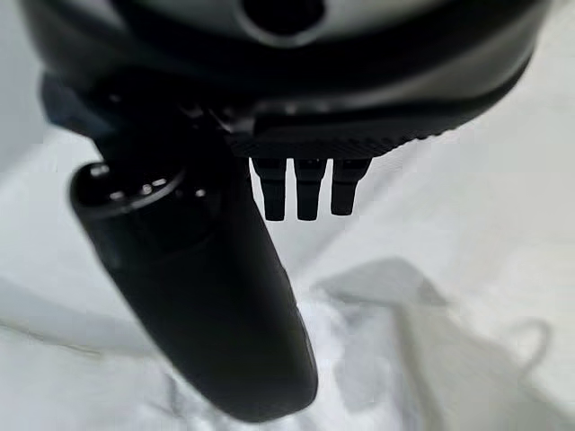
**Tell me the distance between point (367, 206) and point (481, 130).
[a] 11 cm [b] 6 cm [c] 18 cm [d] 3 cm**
c

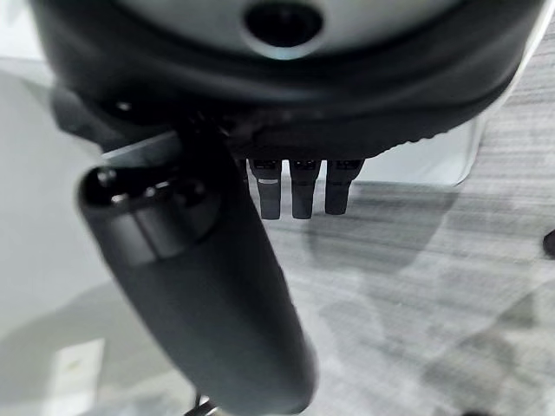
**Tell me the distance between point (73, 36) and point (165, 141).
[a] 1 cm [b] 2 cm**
b

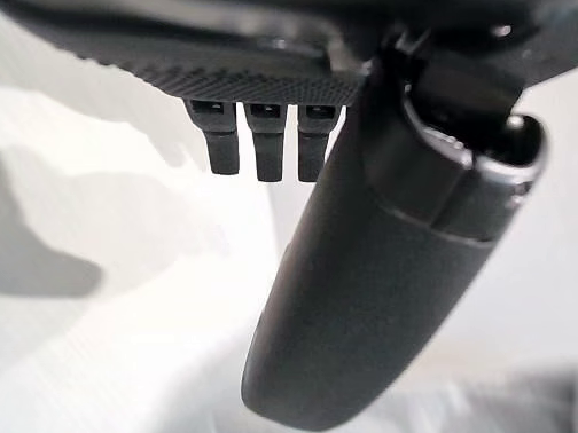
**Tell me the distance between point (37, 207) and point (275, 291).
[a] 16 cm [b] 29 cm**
a

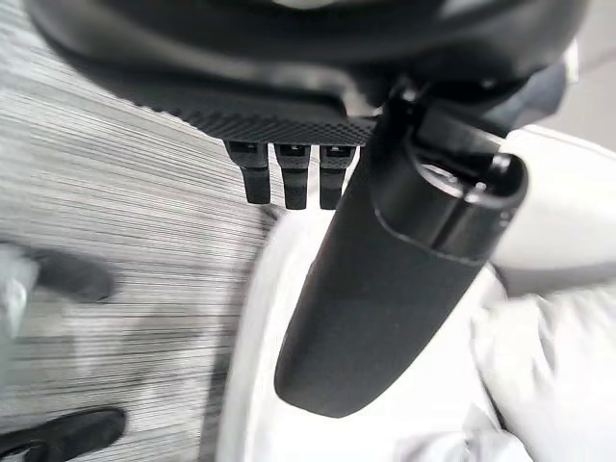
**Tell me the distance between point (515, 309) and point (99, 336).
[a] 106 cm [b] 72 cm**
b

